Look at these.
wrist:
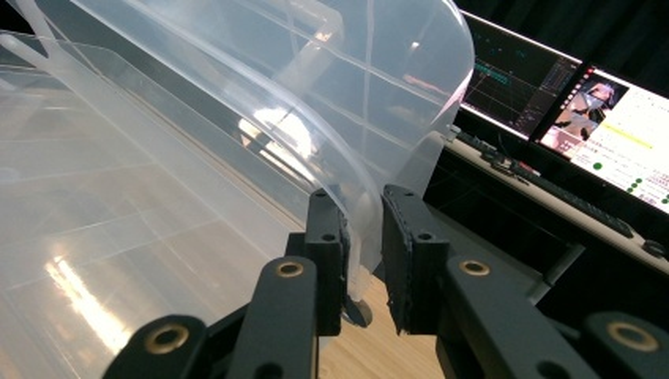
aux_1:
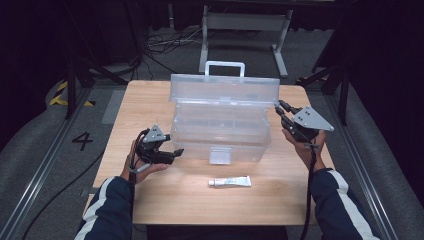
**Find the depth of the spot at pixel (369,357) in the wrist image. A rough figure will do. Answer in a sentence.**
The photo places the spot at pixel (369,357) in the wrist image at a depth of 0.3 m.

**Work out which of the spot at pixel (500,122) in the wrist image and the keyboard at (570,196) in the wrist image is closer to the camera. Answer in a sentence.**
Of the spot at pixel (500,122) in the wrist image and the keyboard at (570,196) in the wrist image, the camera is closer to the keyboard at (570,196) in the wrist image.

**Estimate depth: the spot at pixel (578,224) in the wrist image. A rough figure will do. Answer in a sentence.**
By my estimate, the spot at pixel (578,224) in the wrist image is 0.9 m from the camera.

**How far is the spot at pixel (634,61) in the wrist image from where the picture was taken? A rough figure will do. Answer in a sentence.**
Relative to the camera, the spot at pixel (634,61) in the wrist image sits at a depth of 1.3 m.

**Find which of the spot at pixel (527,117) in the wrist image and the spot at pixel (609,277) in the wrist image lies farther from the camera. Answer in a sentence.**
Of the spot at pixel (527,117) in the wrist image and the spot at pixel (609,277) in the wrist image, the one sitting further away is the spot at pixel (609,277) in the wrist image.

